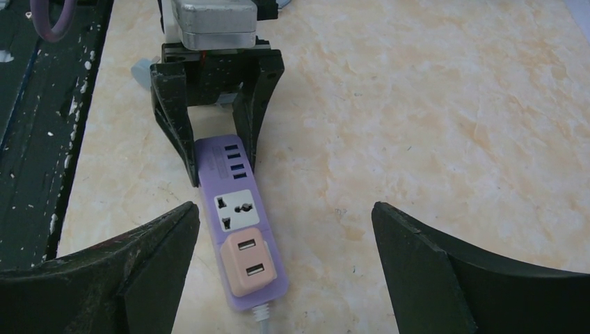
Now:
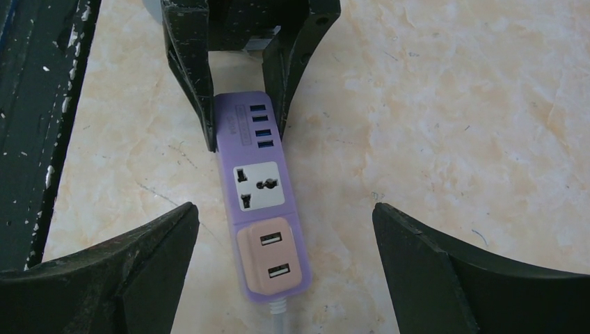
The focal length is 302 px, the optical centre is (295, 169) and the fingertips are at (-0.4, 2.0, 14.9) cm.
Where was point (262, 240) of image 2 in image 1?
[239, 246]
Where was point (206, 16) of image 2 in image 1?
[184, 80]
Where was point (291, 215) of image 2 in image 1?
[266, 232]
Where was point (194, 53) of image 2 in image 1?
[176, 107]
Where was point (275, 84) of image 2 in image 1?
[243, 127]
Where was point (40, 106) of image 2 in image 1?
[44, 165]
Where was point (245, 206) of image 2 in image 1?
[226, 227]
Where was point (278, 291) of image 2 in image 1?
[256, 286]
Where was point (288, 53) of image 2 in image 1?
[250, 101]
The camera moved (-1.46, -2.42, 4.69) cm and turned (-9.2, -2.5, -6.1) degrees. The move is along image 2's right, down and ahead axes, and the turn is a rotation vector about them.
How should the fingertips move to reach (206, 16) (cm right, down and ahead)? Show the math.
Match in image 1: (184, 80)
Lens distortion: small
Corrected for the turn = (184, 80) rotated by (9.2, 2.5, 6.1) degrees = (205, 15)
Disparity in x = 205 - 206 = -1 px, too small to triangulate
Depth ≈ 15.1 cm
Right of the camera = (x - centre x) * depth / focal length = (206 - 295) * 15.1 / 302 = -4.4 cm
Down from the camera = (y - centre y) * depth / focal length = (16 - 169) * 15.1 / 302 = -7.6 cm
From the fingertips = (right, down, depth) - fingertips = (-4.4, -7.6, 15.1) - (-0.4, 2.0, 14.9) = (-4.0, -9.6, 0.2) cm
Would the fingertips close on that exact spot? no
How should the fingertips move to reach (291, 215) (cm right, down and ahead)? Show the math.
Match in image 1: (266, 232)
Lens distortion: small
Corrected for the turn = (266, 232) rotated by (9.2, 2.5, 6.1) degrees = (276, 180)
Disparity in y = 180 - 215 = -35 px
Pixels from centre = 180 - 169 = 11 px
Depth = (focal length * move down - pixels from centre * move ahead) / disparity = (302 * (-2.42) - 11 * 4.69) / (-35) = (-730.84 - 51.59) / (-35) = -782.43 / (-35) = 22.4 cm
Right of the camera = (x - centre x) * depth / focal length = (291 - 295) * 22.4 / 302 = -0.3 cm
Down from the camera = (y - centre y) * depth / focal length = (215 - 169) * 22.4 / 302 = 3.4 cm
From the fingertips = (right, down, depth) - fingertips = (-0.3, 3.4, 22.4) - (-0.4, 2.0, 14.9) = (0.1, 1.4, 7.5) cm
Would the fingertips close on that exact spot? no
